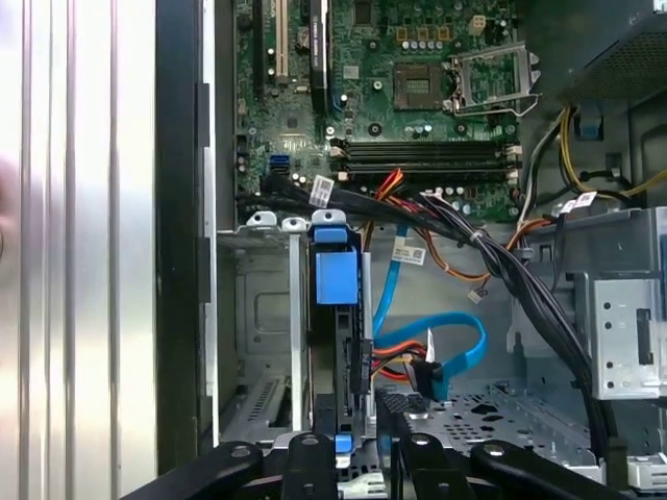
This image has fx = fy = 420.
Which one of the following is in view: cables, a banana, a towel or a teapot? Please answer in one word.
Cables
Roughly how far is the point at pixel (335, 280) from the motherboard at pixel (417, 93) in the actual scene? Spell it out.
Two hundred twenty-four millimetres.
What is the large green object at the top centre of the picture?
A computer motherboard.
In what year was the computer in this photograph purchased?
The photograph does not show when the computer was purchased.
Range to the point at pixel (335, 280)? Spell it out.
Two hundred twelve millimetres.
